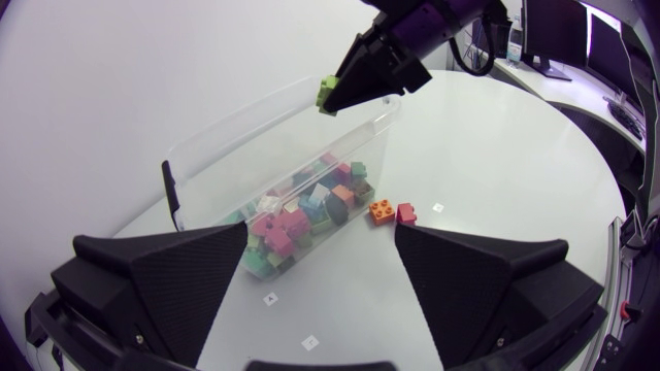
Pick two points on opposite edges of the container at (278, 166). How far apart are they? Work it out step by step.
True size: about 22.4 cm
Edges: (252, 104), (329, 234)
Apparent size = sqrt((329 - 252)^2 + (234 - 104)^2) = 151 px
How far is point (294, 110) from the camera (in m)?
0.379
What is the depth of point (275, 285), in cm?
29.7
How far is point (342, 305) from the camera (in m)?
0.264
